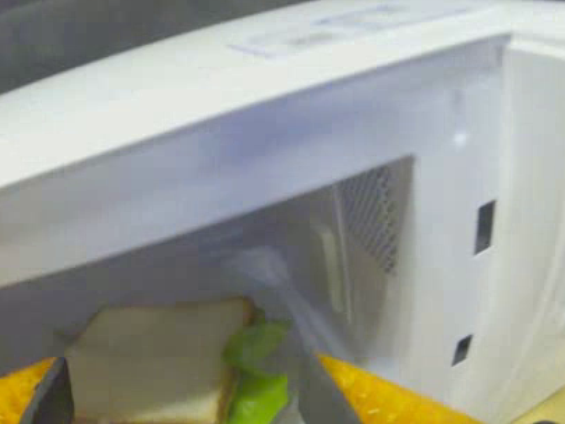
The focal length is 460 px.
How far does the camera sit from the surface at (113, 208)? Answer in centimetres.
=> 10.3 centimetres
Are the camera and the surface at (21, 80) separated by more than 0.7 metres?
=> no
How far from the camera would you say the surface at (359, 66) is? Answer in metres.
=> 0.112 metres
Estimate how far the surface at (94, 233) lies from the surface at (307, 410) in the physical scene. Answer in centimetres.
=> 9.6 centimetres
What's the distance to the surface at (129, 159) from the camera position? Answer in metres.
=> 0.098 metres
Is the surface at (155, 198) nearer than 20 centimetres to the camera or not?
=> yes
